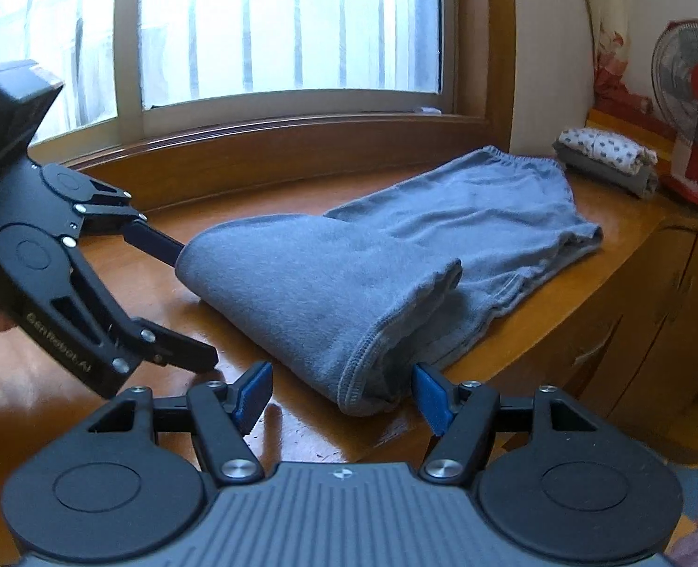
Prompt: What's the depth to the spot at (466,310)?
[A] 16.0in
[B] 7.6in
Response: [B] 7.6in

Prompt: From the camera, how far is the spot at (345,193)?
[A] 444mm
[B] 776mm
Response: [A] 444mm

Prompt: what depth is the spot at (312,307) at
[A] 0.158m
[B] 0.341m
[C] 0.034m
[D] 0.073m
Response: [A] 0.158m

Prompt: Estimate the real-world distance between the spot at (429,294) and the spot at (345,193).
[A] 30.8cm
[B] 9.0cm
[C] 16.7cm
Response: [A] 30.8cm

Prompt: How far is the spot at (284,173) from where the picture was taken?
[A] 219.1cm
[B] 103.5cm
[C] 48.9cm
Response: [C] 48.9cm

